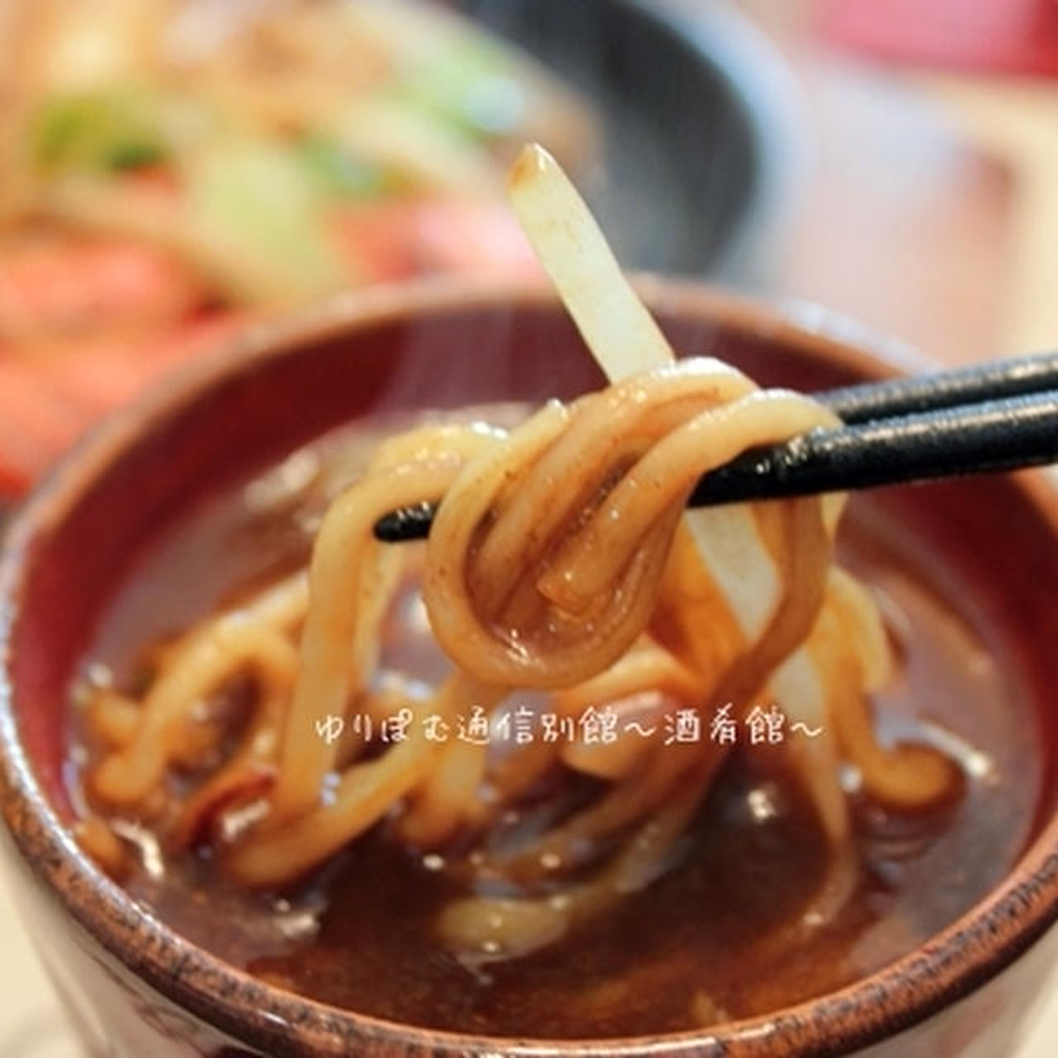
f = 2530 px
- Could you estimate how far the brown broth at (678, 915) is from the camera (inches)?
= 10.0
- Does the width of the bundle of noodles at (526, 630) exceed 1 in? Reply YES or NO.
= YES
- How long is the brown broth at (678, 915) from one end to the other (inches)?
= 3.8
